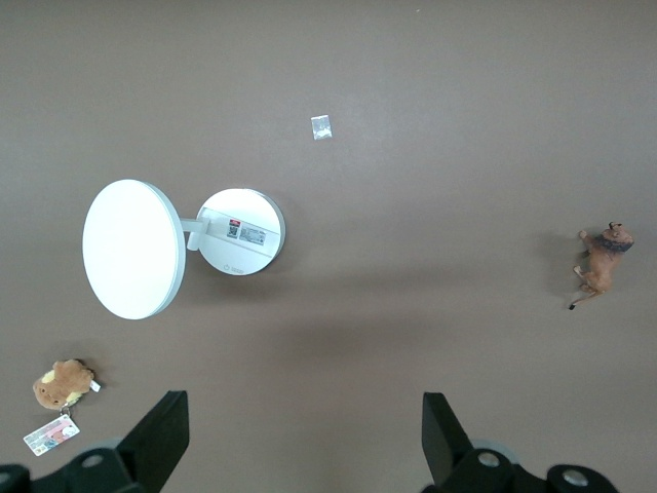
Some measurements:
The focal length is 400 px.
If the end effector should aim straight at the white round-based stand at (133,236), what in-plane move is needed?
[A] 15.6 cm left, then 5.9 cm down [B] 15.6 cm right, then 5.9 cm up [C] 15.6 cm right, then 5.9 cm down [D] 15.6 cm left, then 5.9 cm up
Answer:
[D]
